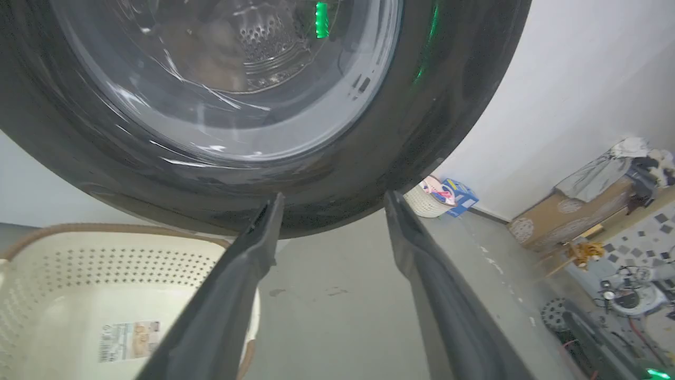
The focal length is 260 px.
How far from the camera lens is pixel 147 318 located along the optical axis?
431mm

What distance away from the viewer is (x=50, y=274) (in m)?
0.313

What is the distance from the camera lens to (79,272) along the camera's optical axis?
35.7 centimetres

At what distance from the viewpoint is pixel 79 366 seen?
13.55 inches

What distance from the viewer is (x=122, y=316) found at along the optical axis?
1.356 ft

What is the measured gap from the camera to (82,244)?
336mm

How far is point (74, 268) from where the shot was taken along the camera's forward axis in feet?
1.137

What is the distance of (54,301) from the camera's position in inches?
13.50

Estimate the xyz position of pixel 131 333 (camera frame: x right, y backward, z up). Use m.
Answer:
(-0.337, -0.405, -0.245)

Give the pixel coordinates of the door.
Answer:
[227,79]

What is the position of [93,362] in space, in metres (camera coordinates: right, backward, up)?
(-0.360, -0.356, -0.265)
